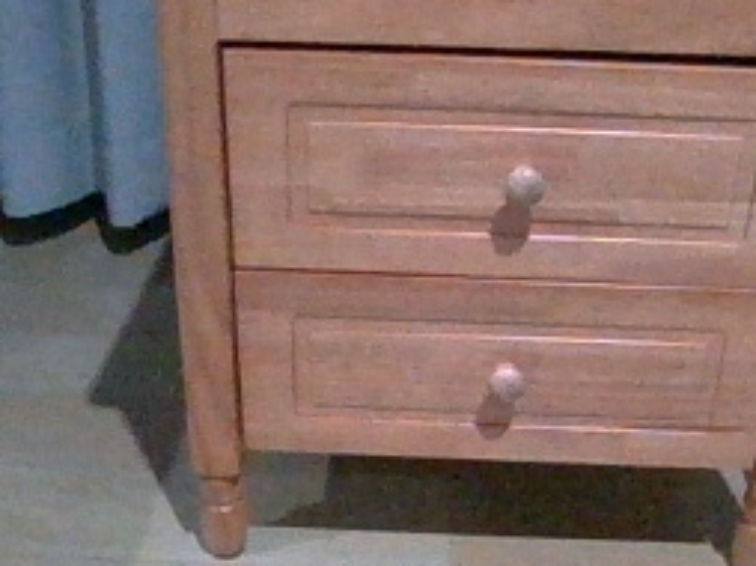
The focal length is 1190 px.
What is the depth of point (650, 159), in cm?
72.7
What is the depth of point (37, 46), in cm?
117.0
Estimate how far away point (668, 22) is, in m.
0.676
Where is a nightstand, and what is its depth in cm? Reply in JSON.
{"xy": [534, 114], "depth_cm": 71.3}
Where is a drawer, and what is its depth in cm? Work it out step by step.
Pixel: (427, 165)
Opposite edges: (522, 278), (531, 61)
Size in the image = sqrt((531 - 522)**2 + (278 - 61)**2) = 217 px
Real size ~ 13.6 cm
Depth = focal length * real size / size in the image = 1190 * 13.6 / 217 = 74.6 cm
